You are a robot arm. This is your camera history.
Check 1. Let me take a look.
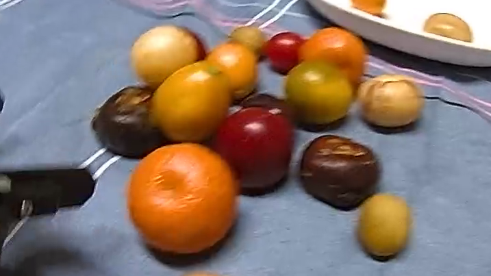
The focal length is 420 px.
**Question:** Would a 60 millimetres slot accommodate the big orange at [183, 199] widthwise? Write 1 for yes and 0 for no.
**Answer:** 1

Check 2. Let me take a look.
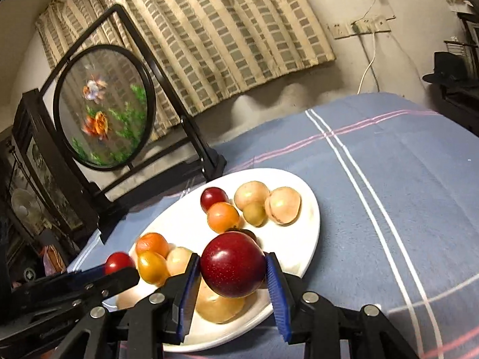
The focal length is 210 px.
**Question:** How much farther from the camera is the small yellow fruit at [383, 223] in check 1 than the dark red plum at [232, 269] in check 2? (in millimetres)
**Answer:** 71 millimetres

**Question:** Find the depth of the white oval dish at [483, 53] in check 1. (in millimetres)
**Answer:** 274 millimetres

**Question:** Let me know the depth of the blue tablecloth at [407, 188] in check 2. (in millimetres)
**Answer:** 154 millimetres

